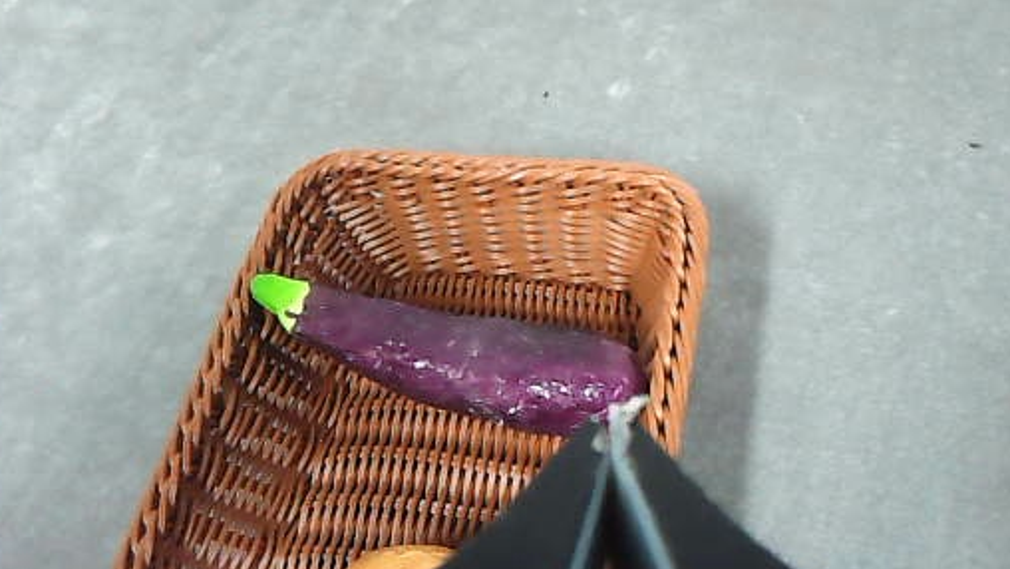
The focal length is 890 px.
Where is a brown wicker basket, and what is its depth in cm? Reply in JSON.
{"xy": [299, 466], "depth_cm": 37.3}
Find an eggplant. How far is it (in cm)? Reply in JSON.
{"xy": [533, 377], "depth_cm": 32.5}
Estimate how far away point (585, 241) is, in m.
0.39
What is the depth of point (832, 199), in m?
0.43
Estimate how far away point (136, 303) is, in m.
0.45
